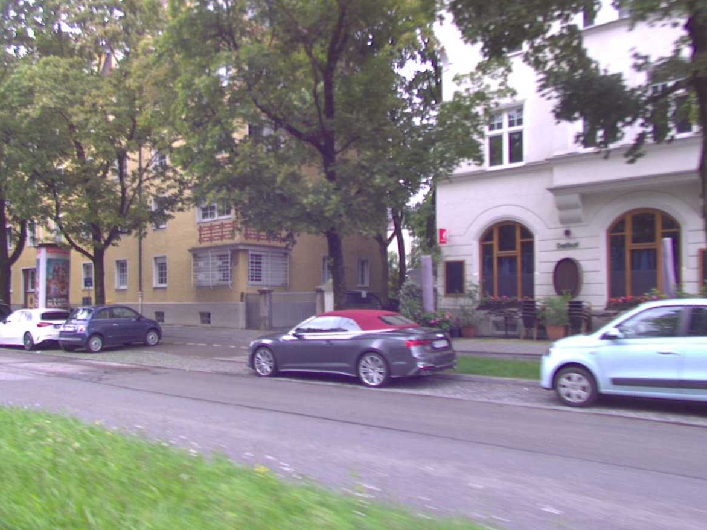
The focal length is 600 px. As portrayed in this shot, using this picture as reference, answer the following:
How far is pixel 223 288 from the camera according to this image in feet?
91.5

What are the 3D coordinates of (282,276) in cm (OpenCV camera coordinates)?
(-356, 53, 2969)

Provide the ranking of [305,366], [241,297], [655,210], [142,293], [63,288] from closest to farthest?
[305,366]
[655,210]
[63,288]
[241,297]
[142,293]

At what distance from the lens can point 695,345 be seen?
8357 mm

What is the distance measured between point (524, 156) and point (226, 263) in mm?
14089

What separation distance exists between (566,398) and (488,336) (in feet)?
33.5

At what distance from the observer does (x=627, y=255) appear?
59.6ft

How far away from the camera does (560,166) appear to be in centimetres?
1870

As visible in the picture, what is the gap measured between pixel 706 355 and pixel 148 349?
54.8ft

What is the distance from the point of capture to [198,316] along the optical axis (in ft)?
94.8

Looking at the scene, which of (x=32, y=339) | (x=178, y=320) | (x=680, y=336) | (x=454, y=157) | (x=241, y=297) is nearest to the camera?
(x=680, y=336)

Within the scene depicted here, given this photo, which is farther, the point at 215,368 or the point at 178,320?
the point at 178,320

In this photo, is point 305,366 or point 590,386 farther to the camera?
point 305,366

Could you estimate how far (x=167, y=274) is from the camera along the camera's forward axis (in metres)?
30.5

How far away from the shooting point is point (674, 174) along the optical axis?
16.9 meters

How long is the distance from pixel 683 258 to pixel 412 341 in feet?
33.8

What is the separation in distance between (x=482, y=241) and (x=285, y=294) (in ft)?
39.9

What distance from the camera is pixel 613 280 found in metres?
18.4

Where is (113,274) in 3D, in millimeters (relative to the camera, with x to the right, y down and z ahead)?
(-13750, 554, 33295)

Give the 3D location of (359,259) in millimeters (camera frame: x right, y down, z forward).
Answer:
(274, -287, 35301)

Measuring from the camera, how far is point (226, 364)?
617 inches

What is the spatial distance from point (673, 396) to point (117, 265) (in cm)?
3083

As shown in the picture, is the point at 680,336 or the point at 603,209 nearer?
the point at 680,336
